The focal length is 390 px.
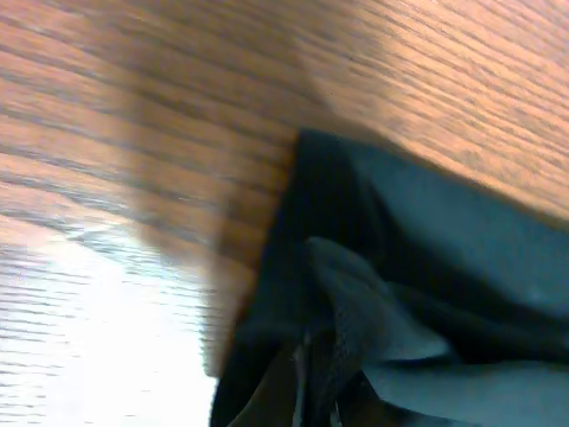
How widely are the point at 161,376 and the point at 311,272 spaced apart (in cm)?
7.4

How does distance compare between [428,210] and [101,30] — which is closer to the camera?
[101,30]

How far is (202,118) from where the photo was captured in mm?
150

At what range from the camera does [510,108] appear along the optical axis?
183 millimetres

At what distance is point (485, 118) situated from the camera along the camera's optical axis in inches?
7.10

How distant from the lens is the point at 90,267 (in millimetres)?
148

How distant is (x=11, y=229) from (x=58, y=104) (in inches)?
1.82

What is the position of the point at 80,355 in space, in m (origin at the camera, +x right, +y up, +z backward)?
(-0.078, -0.054, -0.152)

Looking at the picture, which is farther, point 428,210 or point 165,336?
point 428,210

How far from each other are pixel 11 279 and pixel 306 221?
0.362 feet

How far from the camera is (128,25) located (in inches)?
5.49

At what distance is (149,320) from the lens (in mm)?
157

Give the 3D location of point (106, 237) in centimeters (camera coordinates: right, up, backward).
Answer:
(-6.6, -0.9, -14.8)

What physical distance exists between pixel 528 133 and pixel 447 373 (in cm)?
13.0

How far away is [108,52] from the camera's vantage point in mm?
139

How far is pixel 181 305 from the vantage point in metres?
0.159

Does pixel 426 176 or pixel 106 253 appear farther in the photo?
pixel 426 176
